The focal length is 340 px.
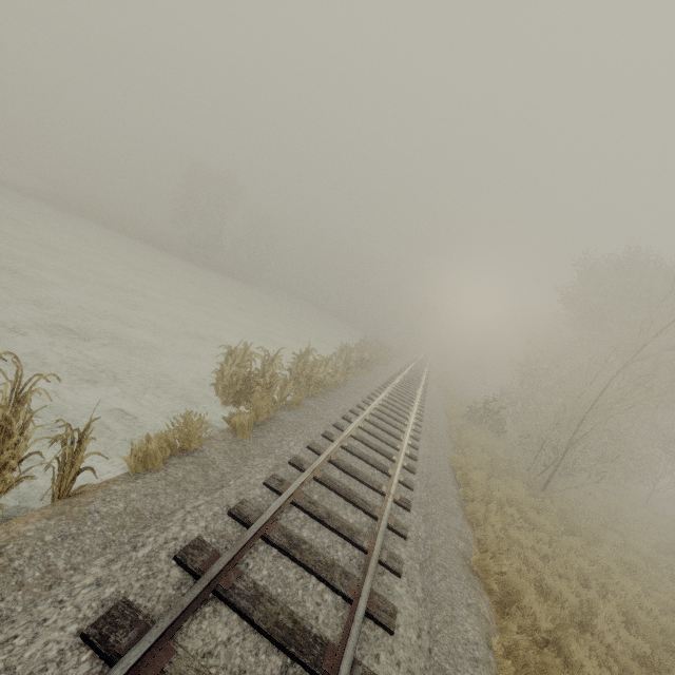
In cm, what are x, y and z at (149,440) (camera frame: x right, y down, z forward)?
(-312, 171, 560)

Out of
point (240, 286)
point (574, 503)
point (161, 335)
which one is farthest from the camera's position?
point (240, 286)

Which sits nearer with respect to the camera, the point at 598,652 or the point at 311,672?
the point at 311,672

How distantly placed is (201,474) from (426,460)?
7.16m

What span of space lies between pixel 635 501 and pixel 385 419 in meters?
21.0

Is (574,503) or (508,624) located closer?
(508,624)

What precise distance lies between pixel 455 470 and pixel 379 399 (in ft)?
12.6

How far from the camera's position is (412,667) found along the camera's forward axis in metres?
3.75

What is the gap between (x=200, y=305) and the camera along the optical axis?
21.3 m

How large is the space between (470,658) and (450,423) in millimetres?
13426

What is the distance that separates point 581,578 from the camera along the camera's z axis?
8664 millimetres

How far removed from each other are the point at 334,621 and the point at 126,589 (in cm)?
222

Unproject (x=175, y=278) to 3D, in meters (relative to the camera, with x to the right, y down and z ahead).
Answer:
(-12.55, -4.54, 26.16)

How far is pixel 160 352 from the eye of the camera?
11203 millimetres

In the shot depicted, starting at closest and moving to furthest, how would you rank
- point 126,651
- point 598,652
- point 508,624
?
1. point 126,651
2. point 508,624
3. point 598,652

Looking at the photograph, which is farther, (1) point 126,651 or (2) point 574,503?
(2) point 574,503

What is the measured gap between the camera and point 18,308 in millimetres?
9477

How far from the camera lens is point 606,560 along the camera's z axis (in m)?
10.3

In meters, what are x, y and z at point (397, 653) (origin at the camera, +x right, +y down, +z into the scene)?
(0.67, 3.54, 3.78)

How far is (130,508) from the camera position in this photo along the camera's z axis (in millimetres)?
4156

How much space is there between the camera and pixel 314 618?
3736 millimetres

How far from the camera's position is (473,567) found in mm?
6445
